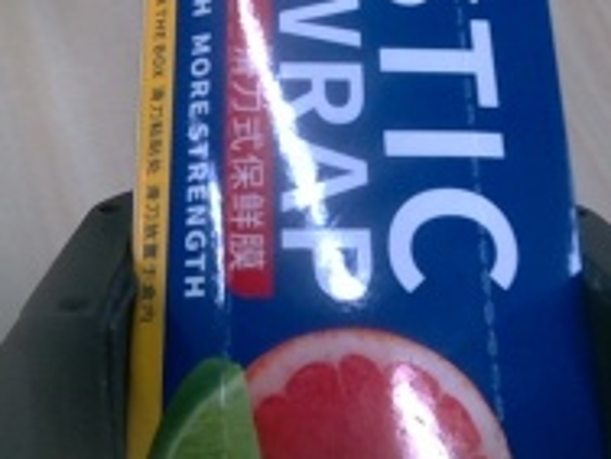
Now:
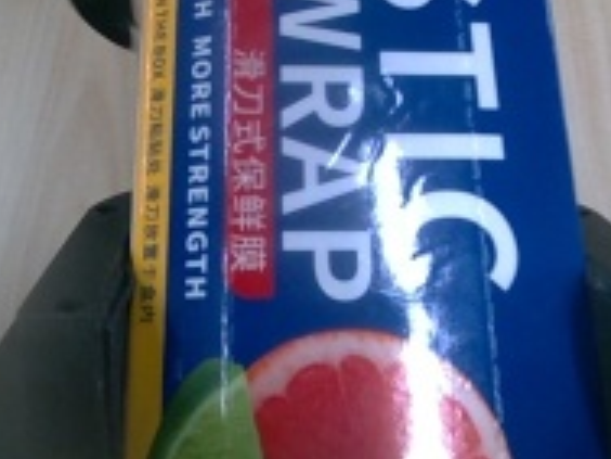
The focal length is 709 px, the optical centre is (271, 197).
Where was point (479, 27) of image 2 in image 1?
moved
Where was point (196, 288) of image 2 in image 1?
moved
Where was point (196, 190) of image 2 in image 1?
moved
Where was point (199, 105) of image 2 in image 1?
moved
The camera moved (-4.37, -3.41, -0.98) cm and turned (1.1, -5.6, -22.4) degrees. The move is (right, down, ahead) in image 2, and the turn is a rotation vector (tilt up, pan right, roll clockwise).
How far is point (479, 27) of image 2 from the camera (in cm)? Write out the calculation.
In image 1: it moved, so can't triangulate
Estimated depth ≈ 7.3 cm
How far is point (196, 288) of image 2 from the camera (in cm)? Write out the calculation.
In image 1: it moved, so can't triangulate
Estimated depth ≈ 6.5 cm
